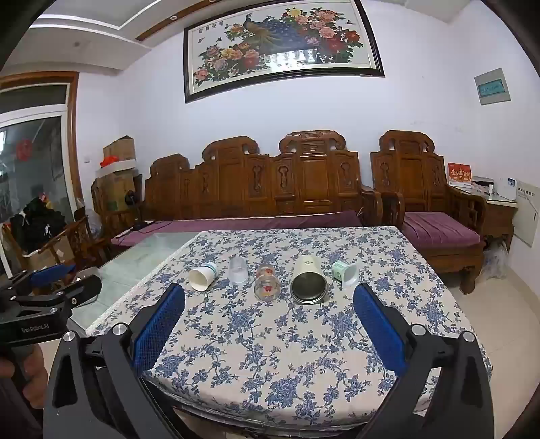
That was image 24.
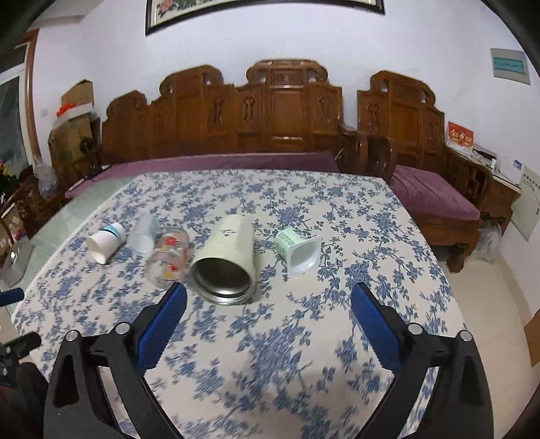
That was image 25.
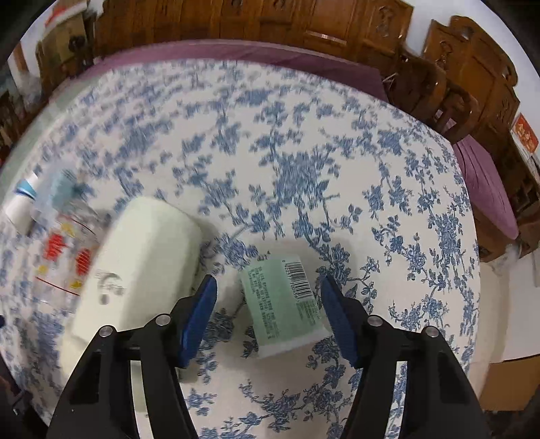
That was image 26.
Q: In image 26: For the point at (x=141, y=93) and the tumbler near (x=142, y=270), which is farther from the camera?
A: The point at (x=141, y=93).
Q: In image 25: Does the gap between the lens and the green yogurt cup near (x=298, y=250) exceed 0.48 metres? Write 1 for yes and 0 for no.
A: 0
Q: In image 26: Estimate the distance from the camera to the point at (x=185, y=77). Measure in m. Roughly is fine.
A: About 0.3 metres.
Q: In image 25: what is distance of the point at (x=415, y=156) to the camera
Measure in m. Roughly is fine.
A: About 1.1 metres.
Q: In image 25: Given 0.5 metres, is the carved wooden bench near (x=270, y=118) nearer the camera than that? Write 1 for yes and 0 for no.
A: 0
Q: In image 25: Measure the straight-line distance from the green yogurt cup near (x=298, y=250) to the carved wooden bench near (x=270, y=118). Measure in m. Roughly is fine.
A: About 1.2 metres.
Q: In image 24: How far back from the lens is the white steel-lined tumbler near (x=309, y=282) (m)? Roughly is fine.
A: About 0.5 metres.
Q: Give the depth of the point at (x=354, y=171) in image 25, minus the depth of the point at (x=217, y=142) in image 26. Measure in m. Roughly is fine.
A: 0.5 metres.
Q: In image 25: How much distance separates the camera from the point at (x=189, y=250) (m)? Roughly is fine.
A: About 0.4 metres.
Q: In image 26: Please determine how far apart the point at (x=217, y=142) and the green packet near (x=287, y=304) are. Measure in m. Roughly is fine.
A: About 0.2 metres.
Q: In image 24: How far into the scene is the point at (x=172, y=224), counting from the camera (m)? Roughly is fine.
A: About 1.7 metres.
